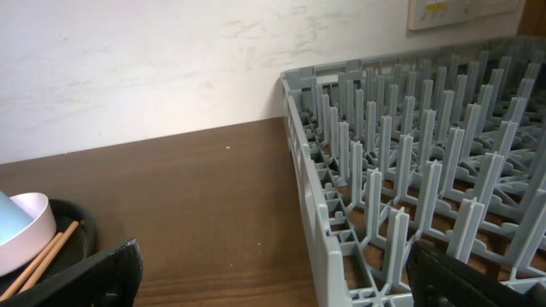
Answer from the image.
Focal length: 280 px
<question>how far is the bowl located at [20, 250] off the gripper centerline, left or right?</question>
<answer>left 28.8 cm</answer>
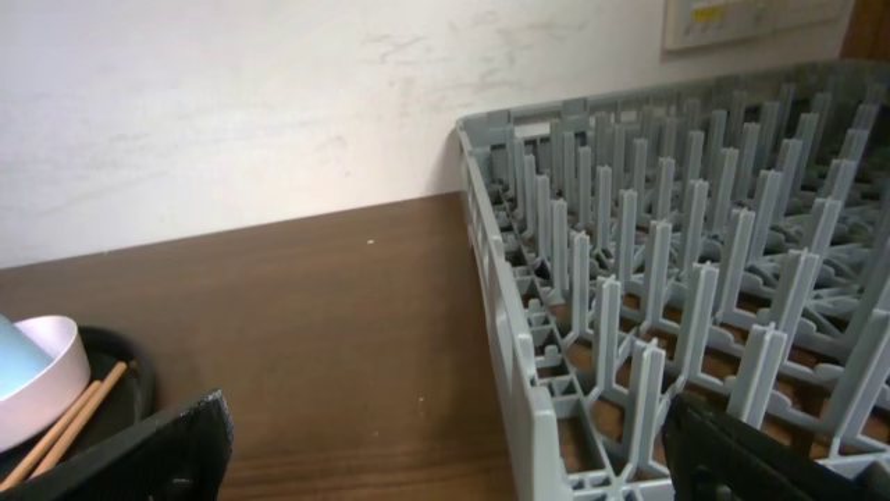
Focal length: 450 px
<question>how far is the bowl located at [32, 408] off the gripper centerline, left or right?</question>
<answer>left 28.8 cm</answer>
